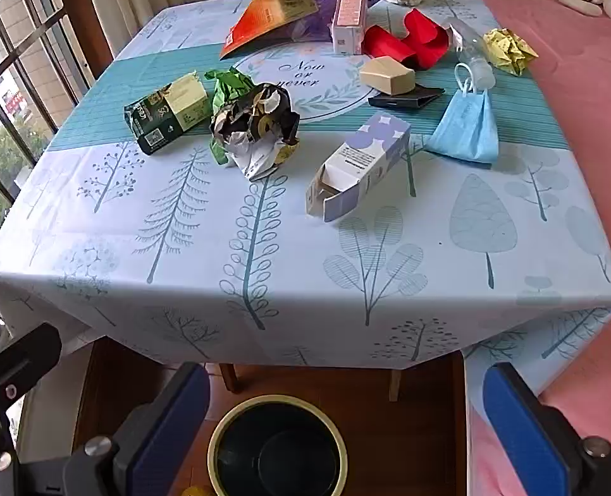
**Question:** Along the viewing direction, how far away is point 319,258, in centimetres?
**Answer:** 28.8 cm, roughly.

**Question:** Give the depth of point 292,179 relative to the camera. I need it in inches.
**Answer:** It's about 13.2 in away.

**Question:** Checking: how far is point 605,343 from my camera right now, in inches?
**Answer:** Approximately 13.0 in.

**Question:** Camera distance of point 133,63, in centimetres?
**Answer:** Approximately 52.8 cm.

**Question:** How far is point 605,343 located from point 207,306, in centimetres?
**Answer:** 41.6 cm or so.

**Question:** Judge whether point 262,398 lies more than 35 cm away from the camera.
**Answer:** yes

